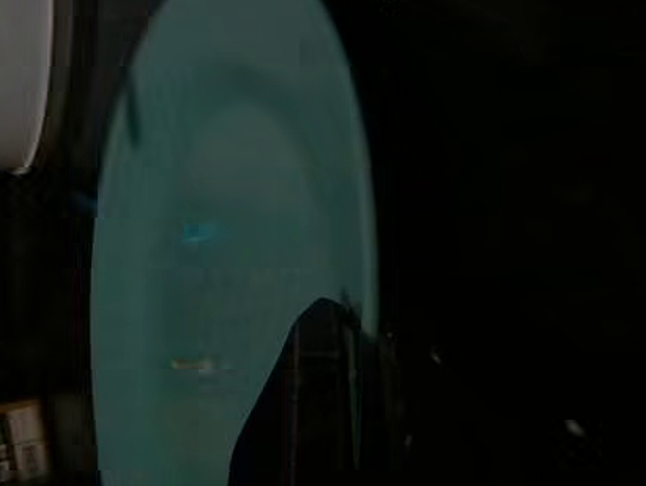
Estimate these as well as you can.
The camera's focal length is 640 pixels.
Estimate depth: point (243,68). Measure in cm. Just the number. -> 15.3
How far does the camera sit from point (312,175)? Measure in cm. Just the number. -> 13.3
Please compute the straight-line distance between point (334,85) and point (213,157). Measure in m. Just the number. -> 0.083
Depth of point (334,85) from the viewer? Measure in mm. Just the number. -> 106
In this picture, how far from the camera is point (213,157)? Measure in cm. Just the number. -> 18.2
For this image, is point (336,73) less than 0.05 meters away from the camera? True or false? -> False
